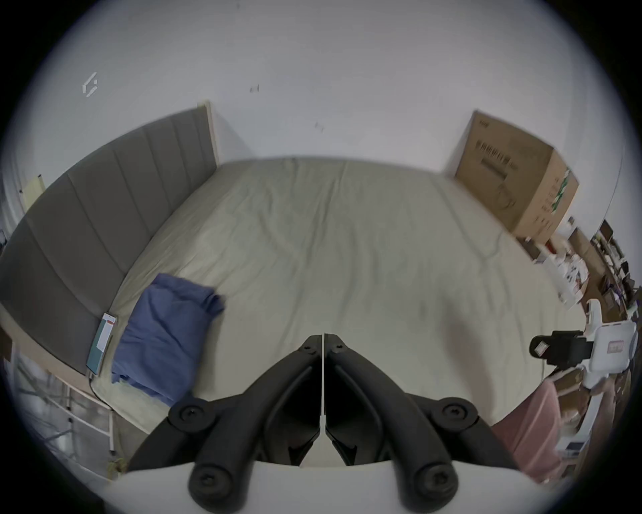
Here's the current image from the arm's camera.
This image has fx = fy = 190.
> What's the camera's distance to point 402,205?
62.0 cm
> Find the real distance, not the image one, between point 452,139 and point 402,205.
78.1 cm
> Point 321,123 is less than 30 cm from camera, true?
no
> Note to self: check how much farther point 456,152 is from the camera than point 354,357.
81.7 cm
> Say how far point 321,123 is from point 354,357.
105.3 cm
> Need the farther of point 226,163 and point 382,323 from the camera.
point 226,163
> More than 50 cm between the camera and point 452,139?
yes
